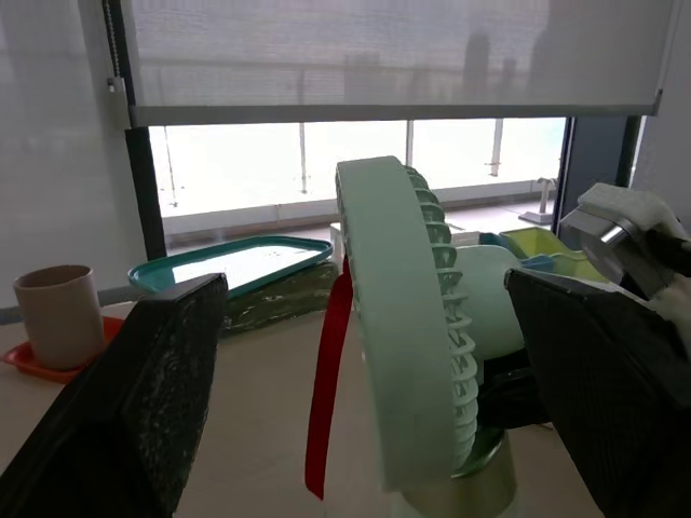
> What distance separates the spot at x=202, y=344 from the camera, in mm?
81 millimeters.
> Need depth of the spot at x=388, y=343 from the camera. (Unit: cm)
11.7 centimeters.
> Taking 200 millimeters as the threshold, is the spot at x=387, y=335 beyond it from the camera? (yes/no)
No.
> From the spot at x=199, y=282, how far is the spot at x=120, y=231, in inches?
26.3 inches.
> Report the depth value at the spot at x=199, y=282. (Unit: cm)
8.6 centimeters.
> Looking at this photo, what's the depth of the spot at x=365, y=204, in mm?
135 millimeters.
